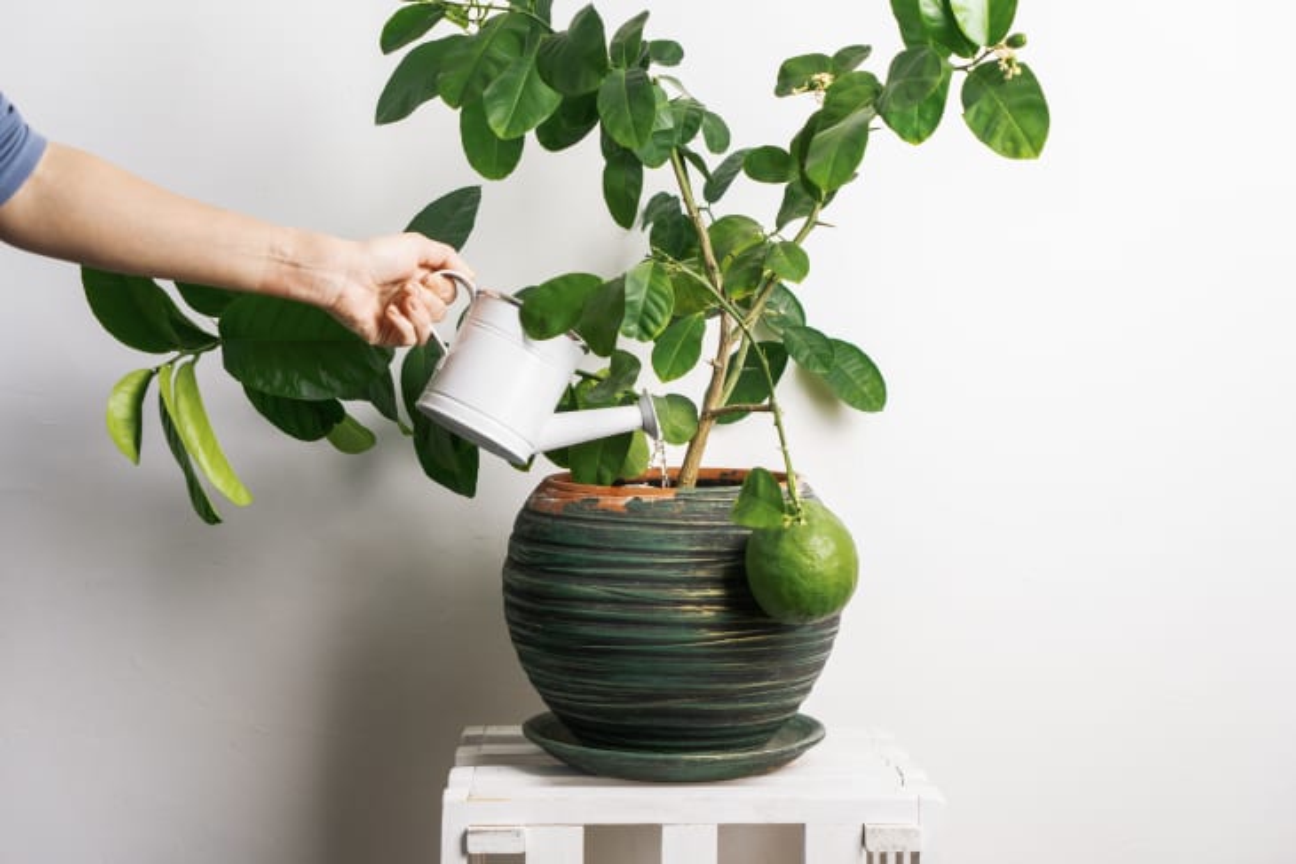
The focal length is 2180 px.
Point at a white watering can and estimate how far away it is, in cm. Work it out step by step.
Location: (515, 385)
Edge pixels: (432, 332), (657, 437)
Size in the image = √((657 − 432)² + (437 − 332)²) = 248 px
True size ≈ 18.4 cm
Distance = focal length × true size ÷ size in the image = 2180 × 18.4 ÷ 248 = 161.7 cm
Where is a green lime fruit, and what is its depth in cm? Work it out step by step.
Location: (803, 566)
Edge pixels: (766, 612), (840, 520)
Size in the image = √((840 − 766)² + (612 − 520)²) = 118 px
True size ≈ 8.6 cm
Distance = focal length × true size ÷ size in the image = 2180 × 8.6 ÷ 118 = 158.9 cm
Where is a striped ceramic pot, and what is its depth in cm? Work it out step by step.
Location: (650, 620)
Edge pixels: (519, 517), (789, 719)
Size in the image = √((789 − 519)² + (719 − 517)²) = 337 px
True size ≈ 25.2 cm
Distance = focal length × true size ÷ size in the image = 2180 × 25.2 ÷ 337 = 163.0 cm
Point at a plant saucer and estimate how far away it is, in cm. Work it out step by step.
Location: (675, 763)
Edge pixels: (522, 731), (817, 742)
Size in the image = √((817 − 522)² + (742 − 731)²) = 295 px
True size ≈ 22.3 cm
Distance = focal length × true size ÷ size in the image = 2180 × 22.3 ÷ 295 = 164.8 cm
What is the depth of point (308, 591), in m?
2.013
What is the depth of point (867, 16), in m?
1.991
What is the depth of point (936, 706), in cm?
202.2
